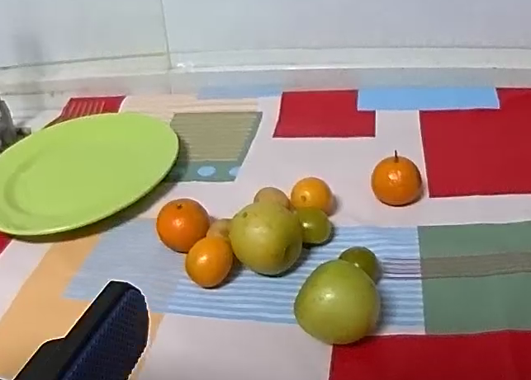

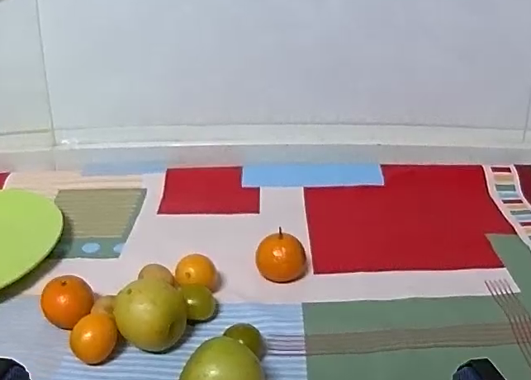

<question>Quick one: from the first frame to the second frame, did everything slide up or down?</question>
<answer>down</answer>
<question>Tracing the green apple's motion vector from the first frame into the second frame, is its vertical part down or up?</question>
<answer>down</answer>
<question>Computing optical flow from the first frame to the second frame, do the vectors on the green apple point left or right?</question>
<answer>left</answer>
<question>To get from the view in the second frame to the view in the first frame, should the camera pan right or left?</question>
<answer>left</answer>
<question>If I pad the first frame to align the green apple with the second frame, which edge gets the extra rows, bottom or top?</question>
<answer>top</answer>
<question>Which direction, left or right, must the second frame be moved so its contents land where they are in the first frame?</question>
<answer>right</answer>
